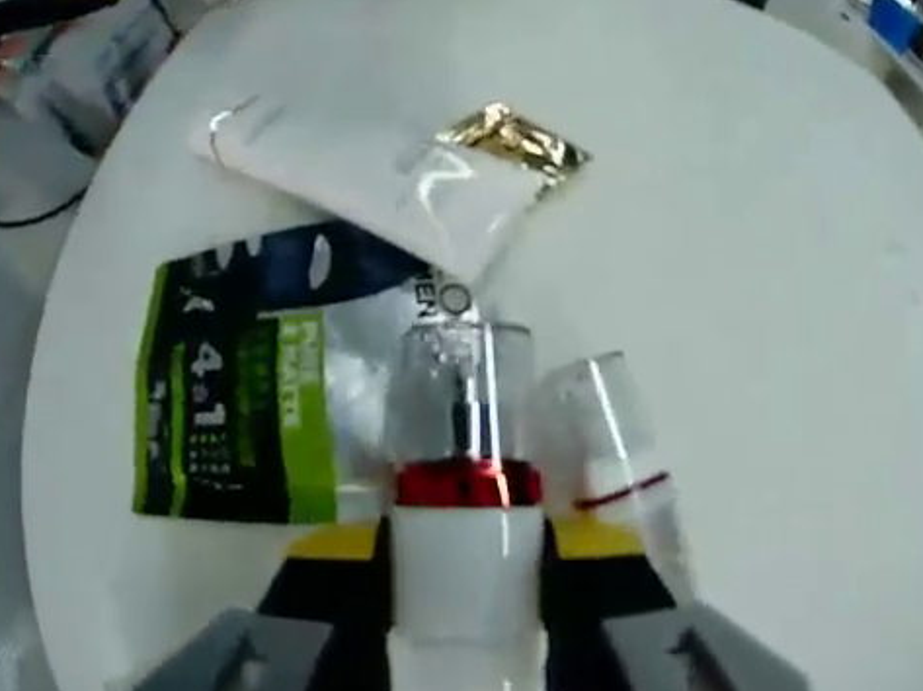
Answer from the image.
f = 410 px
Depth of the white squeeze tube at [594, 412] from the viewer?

4 in

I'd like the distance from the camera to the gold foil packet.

7 in

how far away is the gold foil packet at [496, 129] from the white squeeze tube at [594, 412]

6 in

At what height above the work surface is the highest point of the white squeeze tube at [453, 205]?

1 in

